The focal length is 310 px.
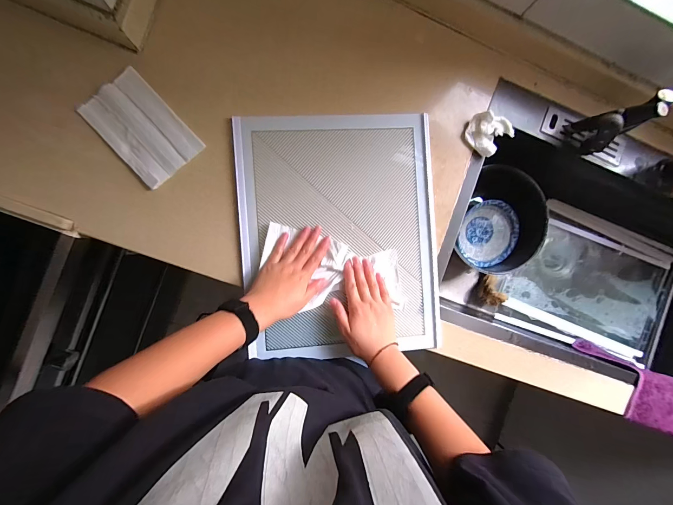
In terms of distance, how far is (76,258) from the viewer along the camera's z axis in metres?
0.494

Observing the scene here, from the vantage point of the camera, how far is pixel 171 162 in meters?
0.490

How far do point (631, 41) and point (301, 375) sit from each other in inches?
35.36

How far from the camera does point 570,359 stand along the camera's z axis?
1.919 feet

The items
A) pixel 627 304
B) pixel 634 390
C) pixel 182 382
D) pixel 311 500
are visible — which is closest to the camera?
pixel 311 500

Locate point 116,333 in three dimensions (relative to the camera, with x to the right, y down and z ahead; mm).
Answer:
(-575, 212, 808)

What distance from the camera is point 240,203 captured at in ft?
1.647

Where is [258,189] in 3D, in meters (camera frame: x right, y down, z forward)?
(-0.128, -0.104, 0.509)

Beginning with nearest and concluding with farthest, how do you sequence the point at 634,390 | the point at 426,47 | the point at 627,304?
the point at 426,47 < the point at 634,390 < the point at 627,304

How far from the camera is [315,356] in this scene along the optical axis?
1.652 ft

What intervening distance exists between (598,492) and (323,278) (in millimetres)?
1093

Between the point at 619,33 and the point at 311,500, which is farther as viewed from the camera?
the point at 619,33

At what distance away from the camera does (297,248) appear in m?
0.501

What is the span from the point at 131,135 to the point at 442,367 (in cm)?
120.5

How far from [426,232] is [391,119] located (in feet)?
0.680

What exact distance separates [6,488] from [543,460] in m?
0.444

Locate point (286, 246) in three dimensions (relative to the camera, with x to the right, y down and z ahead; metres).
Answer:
(-0.081, -0.009, 0.500)

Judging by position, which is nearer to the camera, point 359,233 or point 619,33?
point 359,233

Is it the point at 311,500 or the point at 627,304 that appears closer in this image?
the point at 311,500

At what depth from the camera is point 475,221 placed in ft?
2.430

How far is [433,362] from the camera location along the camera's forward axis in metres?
1.204

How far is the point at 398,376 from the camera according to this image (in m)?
0.435

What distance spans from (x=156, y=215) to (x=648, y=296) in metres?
1.165
